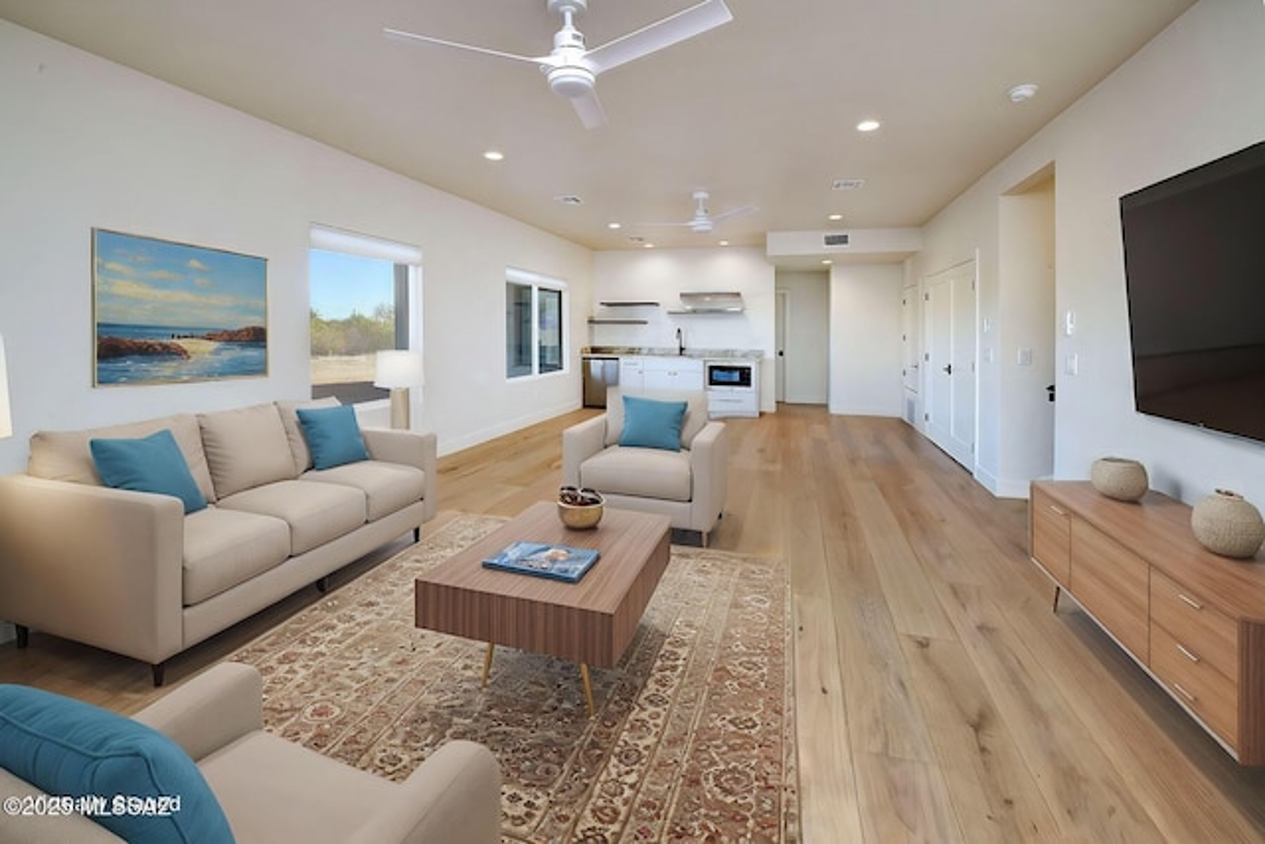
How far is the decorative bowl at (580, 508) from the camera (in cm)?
261.9
